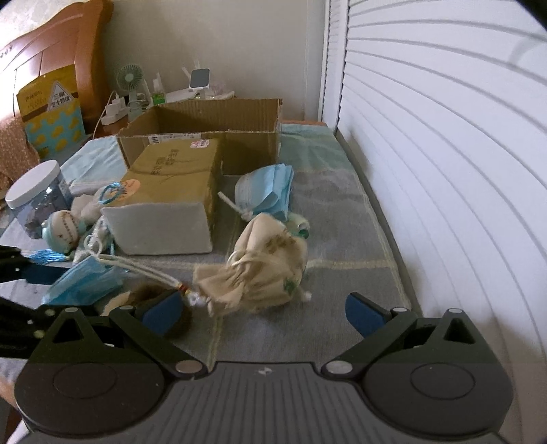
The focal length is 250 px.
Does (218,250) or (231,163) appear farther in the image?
(231,163)

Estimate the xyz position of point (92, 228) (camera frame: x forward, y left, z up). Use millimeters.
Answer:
(236, 189, 8)

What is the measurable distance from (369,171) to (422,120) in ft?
0.485

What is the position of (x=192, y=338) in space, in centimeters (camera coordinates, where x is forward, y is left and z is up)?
(16.9, 5.1, -7.4)

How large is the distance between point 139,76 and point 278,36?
0.520m

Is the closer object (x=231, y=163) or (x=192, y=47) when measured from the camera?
(x=231, y=163)

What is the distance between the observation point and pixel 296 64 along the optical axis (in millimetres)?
812

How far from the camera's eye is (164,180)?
0.210m

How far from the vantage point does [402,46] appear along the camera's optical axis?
0.184 metres

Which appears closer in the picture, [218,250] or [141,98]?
[218,250]

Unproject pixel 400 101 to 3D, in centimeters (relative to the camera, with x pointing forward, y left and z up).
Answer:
(21.6, -14.5, 14.2)

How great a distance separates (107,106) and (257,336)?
0.968m

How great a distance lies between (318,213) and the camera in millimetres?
259

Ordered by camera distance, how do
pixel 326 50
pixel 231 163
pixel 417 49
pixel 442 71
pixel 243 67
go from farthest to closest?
pixel 243 67 → pixel 326 50 → pixel 231 163 → pixel 417 49 → pixel 442 71

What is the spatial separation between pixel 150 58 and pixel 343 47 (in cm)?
81.6

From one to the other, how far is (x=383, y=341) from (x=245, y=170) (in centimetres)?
28.4

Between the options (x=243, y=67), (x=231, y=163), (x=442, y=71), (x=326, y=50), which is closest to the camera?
(x=442, y=71)

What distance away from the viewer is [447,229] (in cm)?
15.6

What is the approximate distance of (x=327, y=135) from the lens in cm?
43.1

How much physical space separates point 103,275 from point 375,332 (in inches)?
7.48

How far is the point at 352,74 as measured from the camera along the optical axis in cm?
36.3

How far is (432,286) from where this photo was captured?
0.568 feet

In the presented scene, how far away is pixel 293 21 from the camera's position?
0.687 m
